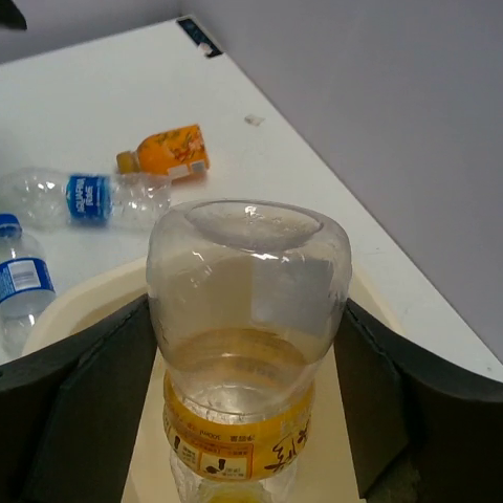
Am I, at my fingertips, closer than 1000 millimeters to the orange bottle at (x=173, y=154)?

Yes.

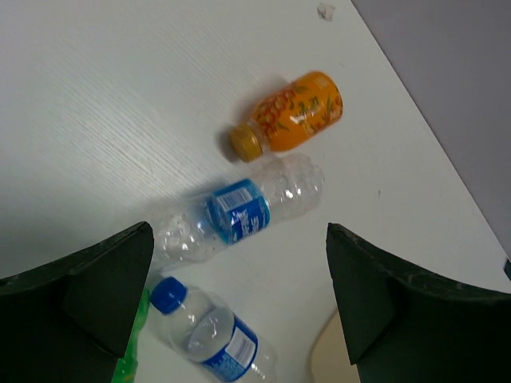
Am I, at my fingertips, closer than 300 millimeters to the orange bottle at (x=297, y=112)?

Yes.

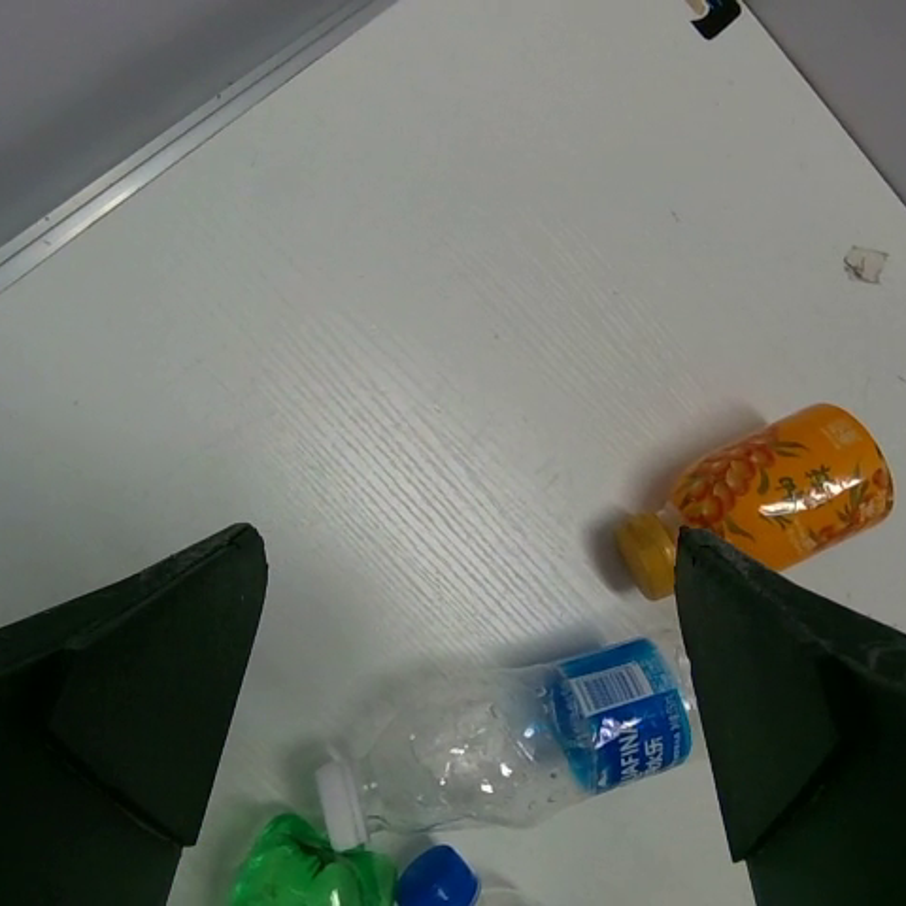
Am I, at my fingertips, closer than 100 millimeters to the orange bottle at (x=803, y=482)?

No.

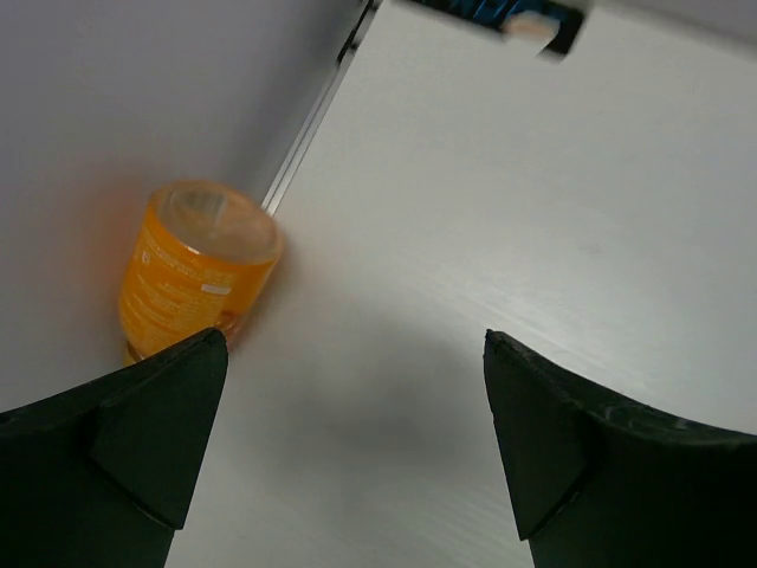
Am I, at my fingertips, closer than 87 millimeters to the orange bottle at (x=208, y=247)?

No.

